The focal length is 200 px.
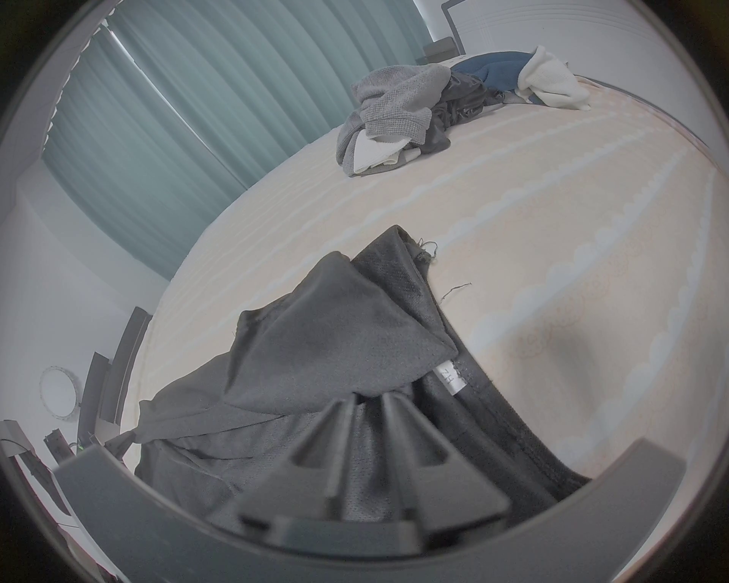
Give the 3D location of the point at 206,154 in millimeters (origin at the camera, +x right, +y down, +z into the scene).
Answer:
(-1149, -1002, 999)

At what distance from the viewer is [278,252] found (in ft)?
0.867

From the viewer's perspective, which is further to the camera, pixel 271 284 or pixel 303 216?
pixel 303 216

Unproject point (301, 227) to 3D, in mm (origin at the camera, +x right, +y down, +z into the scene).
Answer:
(-92, -95, 273)

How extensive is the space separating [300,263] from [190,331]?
0.302 metres

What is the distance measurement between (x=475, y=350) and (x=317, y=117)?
1.557m

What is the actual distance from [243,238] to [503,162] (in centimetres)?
50.9

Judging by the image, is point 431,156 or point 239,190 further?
point 239,190

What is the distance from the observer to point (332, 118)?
104.5cm

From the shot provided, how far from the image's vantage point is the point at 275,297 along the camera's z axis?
0.208 metres

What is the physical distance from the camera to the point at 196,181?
3.664ft

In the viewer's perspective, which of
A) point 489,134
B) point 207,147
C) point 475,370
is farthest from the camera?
point 207,147

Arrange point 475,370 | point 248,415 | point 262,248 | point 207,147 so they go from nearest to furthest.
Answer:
point 475,370
point 248,415
point 262,248
point 207,147

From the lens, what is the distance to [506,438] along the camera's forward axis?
0.221 ft

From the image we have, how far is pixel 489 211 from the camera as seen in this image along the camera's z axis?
139 millimetres

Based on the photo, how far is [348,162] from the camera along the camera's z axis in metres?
0.284

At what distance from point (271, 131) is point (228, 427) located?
5.202 feet

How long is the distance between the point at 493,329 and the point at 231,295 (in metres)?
0.338

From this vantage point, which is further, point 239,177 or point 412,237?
point 239,177

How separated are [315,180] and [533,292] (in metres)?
0.431

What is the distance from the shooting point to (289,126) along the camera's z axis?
1029 mm

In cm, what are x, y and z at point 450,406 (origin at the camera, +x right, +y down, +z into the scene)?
(5.0, 6.6, 9.9)

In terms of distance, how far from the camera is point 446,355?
113 mm
